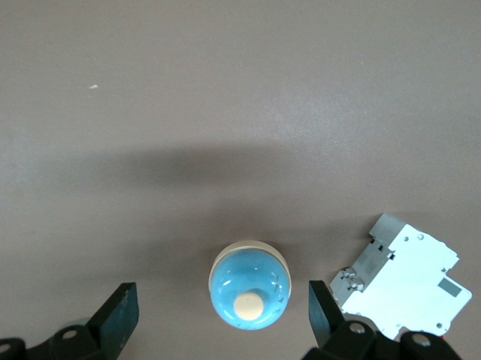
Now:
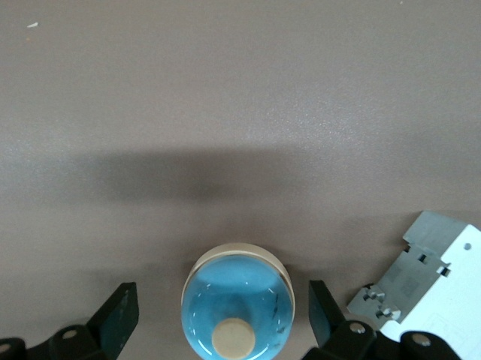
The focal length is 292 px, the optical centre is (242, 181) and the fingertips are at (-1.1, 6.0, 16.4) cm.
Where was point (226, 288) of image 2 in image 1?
[241, 273]
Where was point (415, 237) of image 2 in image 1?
[376, 232]
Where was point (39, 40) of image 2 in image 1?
[98, 97]
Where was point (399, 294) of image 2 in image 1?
[364, 273]
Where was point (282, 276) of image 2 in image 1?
[280, 263]
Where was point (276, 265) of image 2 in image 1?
[276, 255]
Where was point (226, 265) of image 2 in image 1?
[240, 257]
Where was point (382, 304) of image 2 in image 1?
[352, 280]
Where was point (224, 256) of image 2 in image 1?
[238, 250]
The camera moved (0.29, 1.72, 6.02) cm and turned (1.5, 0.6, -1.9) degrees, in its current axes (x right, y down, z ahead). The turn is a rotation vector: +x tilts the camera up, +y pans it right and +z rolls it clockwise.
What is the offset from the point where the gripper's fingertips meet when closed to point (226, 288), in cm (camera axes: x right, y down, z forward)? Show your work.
Same point in image 1: (241, 273)
Lens distortion: small
Corrected for the turn = (241, 273) rotated by (-1.5, -0.6, 1.9) degrees = (235, 281)
Parallax in x = 235 - 226 = 9 px, too small to triangulate
Estimated depth ~ 14.0 cm
Right of the camera = (x - centre x) * depth / focal length = (226 - 242) * 14.0 / 292 = -0.8 cm
Down from the camera = (y - centre y) * depth / focal length = (288 - 181) * 14.0 / 292 = 5.1 cm
From the fingertips = (right, down, depth) - fingertips = (-0.8, 5.1, 14.0) - (-1.1, 6.0, 16.4) = (0.3, -0.9, -2.4) cm
Is that point where the fingertips would close? maybe
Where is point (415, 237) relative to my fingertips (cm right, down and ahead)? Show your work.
Same point in image 1: (376, 232)
Lens distortion: small
Corrected for the turn = (376, 232) rotated by (-1.5, -0.6, 1.9) degrees = (371, 244)
Parallax in x = 371 - 415 = -44 px
Pixels from centre = 371 - 242 = 129 px
Depth = (focal length * move right - pixels from centre * move ahead) / parallax = (292 * 0.29 - 129 * 6.02) / (-44) = (84.68 - 776.58) / (-44) = -691.9 / (-44) = 15.7 cm
Right of the camera ~ 9.5 cm
Down from the camera ~ 3.1 cm
From the fingertips = (right, down, depth) - fingertips = (9.5, 3.1, 15.7) - (-1.1, 6.0, 16.4) = (10.6, -2.9, -0.7) cm
Is that point where the fingertips would close? no
